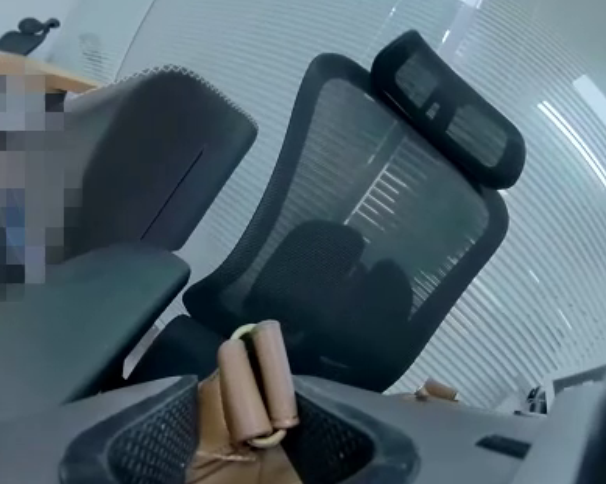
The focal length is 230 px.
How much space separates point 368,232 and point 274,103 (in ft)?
1.414

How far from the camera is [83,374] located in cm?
7.6

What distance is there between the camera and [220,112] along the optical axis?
1.024 ft

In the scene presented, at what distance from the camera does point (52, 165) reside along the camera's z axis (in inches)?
6.70

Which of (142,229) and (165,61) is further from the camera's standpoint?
(165,61)

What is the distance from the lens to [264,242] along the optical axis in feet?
1.255

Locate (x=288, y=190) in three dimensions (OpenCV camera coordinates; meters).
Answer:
(-0.022, -0.086, 0.394)

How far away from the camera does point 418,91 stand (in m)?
0.395

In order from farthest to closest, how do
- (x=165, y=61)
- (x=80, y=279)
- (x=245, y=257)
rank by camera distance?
(x=165, y=61) > (x=245, y=257) > (x=80, y=279)

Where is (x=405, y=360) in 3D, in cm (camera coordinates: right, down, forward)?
(22.9, 24.3, 46.9)

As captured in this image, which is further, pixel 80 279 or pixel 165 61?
pixel 165 61

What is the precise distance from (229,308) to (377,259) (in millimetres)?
280

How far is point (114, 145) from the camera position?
207mm

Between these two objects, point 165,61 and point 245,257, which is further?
point 165,61

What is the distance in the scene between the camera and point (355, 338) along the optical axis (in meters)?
0.445

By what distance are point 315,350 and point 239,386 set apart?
389 mm

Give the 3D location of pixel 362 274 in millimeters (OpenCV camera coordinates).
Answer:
(107, 57, 428)

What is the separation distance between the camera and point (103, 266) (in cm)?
14.7

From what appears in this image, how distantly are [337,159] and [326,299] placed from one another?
24.4 centimetres

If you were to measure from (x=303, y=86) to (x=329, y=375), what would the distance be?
549mm

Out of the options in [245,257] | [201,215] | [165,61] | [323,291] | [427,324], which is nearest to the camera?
[245,257]

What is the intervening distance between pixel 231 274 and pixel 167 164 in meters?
0.205

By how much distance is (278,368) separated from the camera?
92 millimetres
